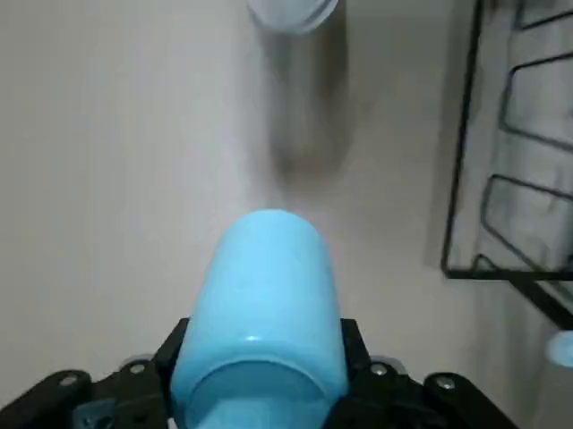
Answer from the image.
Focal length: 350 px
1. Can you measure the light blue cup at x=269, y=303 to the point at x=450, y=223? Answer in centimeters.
Best guess: 25 centimeters.
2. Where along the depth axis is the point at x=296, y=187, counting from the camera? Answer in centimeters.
Roughly 30 centimeters.
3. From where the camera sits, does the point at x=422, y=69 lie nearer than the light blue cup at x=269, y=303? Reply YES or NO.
NO
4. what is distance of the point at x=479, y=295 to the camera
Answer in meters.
Approximately 0.32 meters.
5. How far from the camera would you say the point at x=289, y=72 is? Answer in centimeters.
It's 27 centimeters away.
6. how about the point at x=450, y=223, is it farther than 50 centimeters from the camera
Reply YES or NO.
NO
